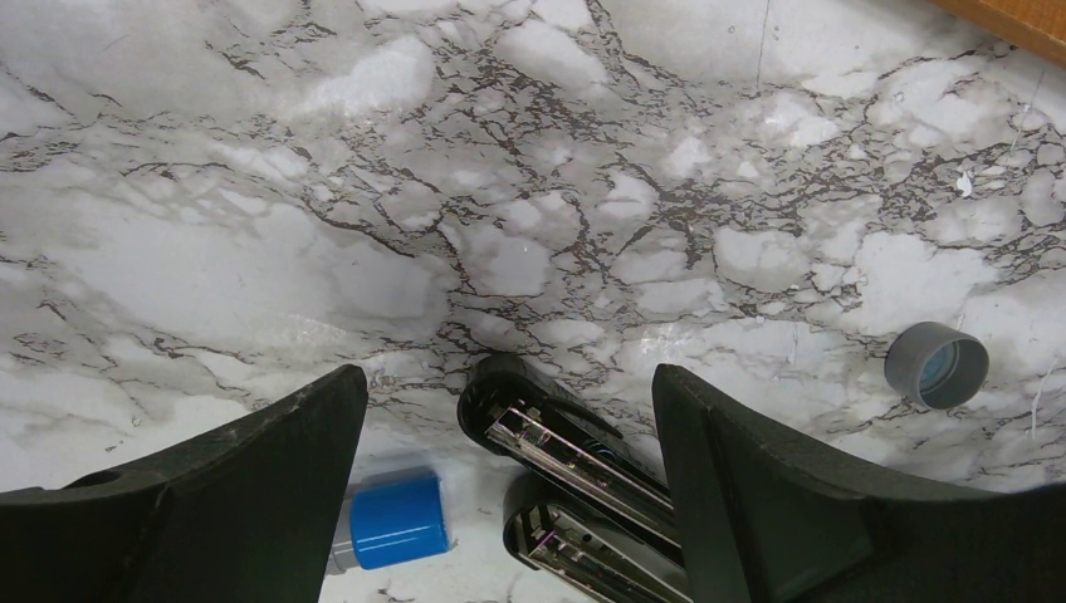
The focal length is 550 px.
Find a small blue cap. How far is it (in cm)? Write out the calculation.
Pixel: (397, 514)
Opposite edges: (351, 532), (442, 512)
Size in the image = √((442 − 351)² + (532 − 512)²) = 93 px
Physical size ≈ 3.1 cm
Distance from the camera = focal length × physical size ÷ size in the image = 550 × 3.1 ÷ 93 = 18.3 cm
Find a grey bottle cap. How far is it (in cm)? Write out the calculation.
Pixel: (938, 358)
Opposite edges: (890, 348), (982, 385)
Size in the image = √((982 − 890)² + (385 − 348)²) = 99 px
Physical size ≈ 3.8 cm
Distance from the camera = focal length × physical size ÷ size in the image = 550 × 3.8 ÷ 99 = 21.1 cm
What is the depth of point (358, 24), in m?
0.159
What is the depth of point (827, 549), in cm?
6.5
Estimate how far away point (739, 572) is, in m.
0.092
